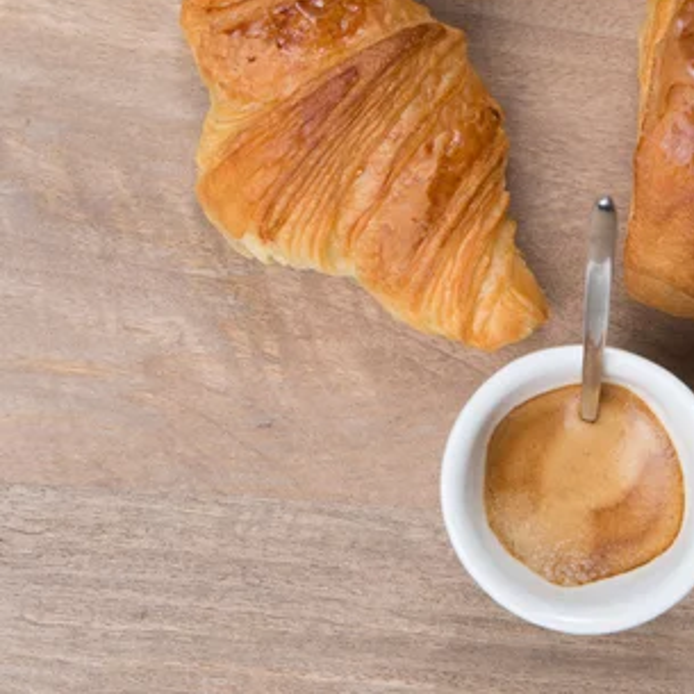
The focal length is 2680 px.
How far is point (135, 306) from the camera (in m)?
0.680
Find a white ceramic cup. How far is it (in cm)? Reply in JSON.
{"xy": [617, 590], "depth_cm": 62.3}
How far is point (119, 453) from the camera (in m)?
0.681
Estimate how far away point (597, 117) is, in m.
0.672
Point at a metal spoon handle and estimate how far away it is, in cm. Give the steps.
Position in the image: (597, 303)
Endpoints: (588, 422), (606, 196)
Apparent span = √((606 - 588)² + (422 - 196)²) = 227 px
Physical span ≈ 5.0 cm
Depth = focal length · physical span / apparent span = 2680 · 5.0 / 227 = 59.0 cm
